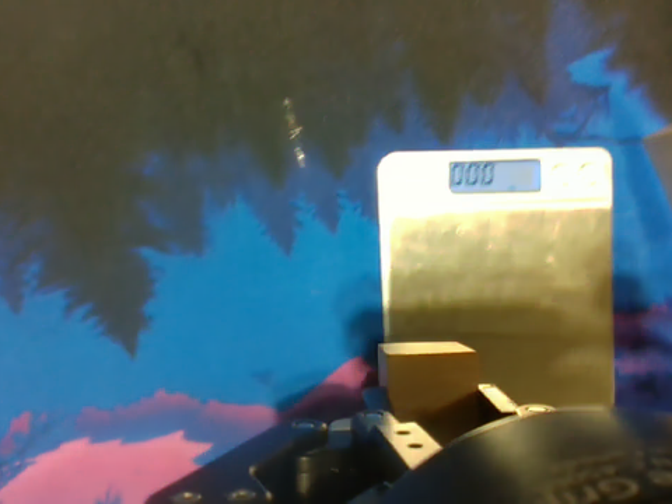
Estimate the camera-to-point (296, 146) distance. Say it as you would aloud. Two hundred ninety-nine millimetres
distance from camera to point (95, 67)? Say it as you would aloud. Two hundred ninety-five millimetres
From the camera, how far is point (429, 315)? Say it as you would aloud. Two hundred ninety-four millimetres
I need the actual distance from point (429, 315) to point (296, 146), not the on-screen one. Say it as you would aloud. One hundred one millimetres
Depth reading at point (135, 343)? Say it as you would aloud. Three hundred two millimetres
